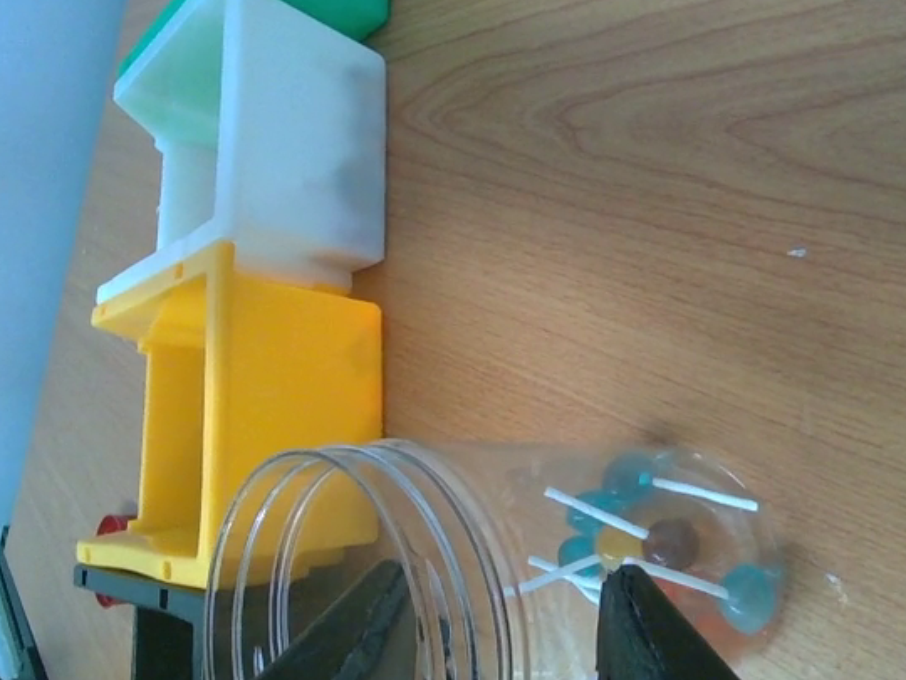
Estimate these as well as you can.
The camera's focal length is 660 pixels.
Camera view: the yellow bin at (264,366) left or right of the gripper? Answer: Left.
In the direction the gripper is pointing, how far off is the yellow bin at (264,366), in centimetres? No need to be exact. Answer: Roughly 14 cm.
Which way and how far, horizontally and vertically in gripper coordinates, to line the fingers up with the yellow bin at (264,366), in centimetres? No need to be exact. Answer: Left: 9 cm, then down: 3 cm.
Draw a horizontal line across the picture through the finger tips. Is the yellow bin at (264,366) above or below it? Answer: Above.
